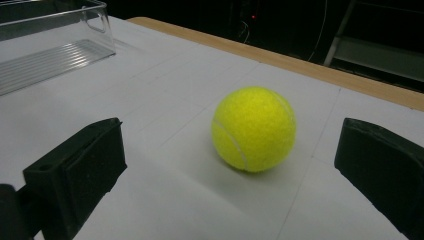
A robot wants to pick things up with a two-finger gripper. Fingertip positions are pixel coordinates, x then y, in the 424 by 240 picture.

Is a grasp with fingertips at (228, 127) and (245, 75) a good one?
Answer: No

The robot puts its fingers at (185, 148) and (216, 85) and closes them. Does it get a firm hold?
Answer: No

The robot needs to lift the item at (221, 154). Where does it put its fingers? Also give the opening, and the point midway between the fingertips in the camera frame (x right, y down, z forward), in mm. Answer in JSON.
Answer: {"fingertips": [[201, 130], [301, 141]], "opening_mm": 76, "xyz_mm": [30, 12, 165]}

